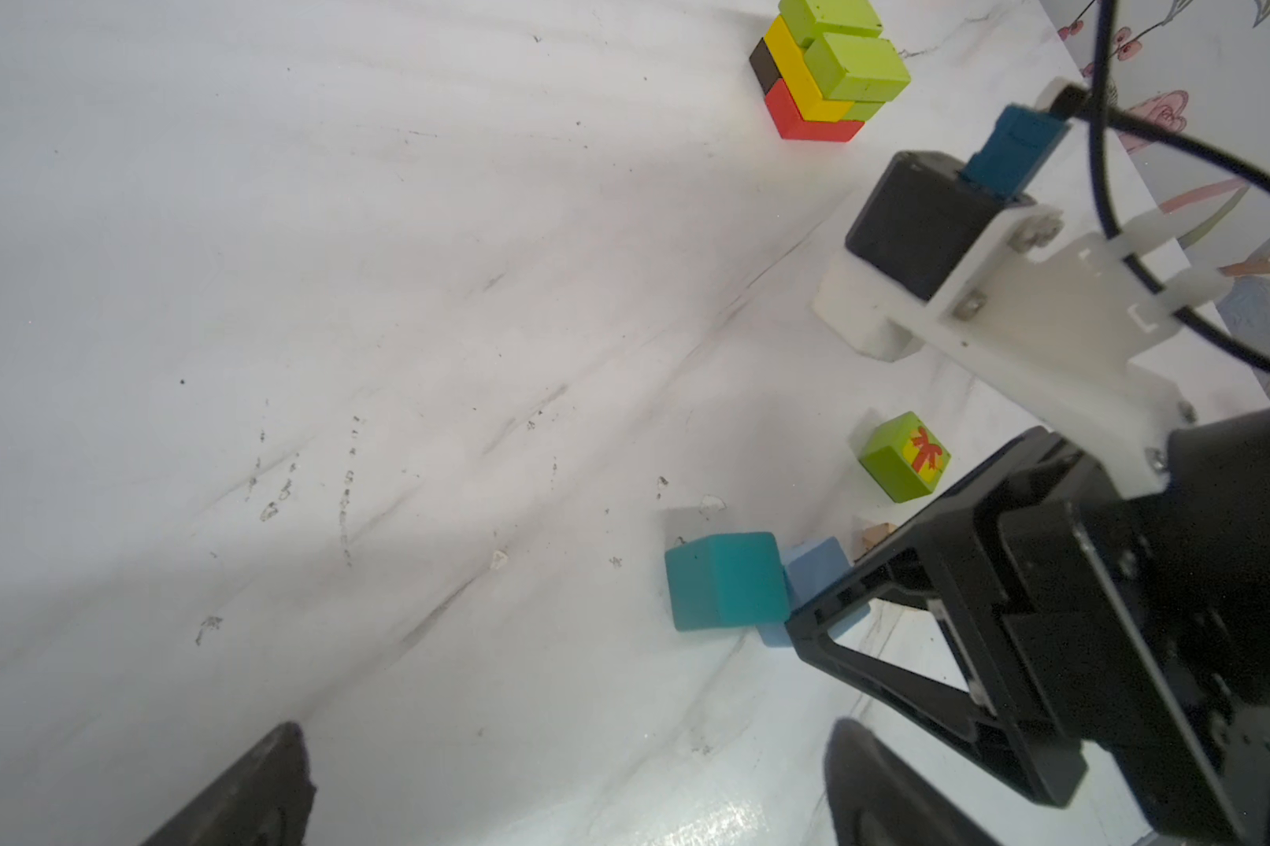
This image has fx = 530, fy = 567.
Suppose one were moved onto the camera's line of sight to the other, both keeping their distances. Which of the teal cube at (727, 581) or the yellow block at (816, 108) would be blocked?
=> The yellow block.
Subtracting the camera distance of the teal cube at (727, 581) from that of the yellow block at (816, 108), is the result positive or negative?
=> Positive.
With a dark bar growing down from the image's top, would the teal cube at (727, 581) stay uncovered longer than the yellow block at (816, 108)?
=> Yes.
